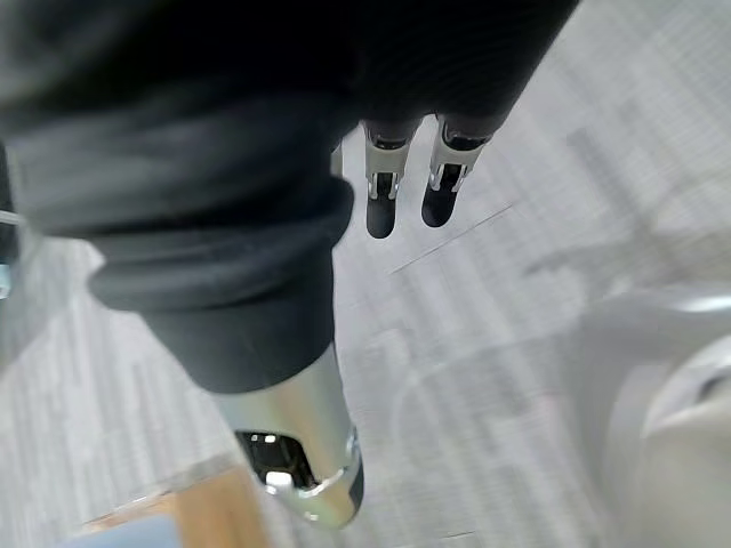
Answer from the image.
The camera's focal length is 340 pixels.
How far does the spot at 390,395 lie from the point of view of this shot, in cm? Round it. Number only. 58
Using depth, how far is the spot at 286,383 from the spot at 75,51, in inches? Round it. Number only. 2
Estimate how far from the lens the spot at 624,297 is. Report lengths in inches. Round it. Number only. 17
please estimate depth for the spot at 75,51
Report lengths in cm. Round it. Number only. 4
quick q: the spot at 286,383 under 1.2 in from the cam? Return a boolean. False
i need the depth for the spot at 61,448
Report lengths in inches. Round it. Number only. 44
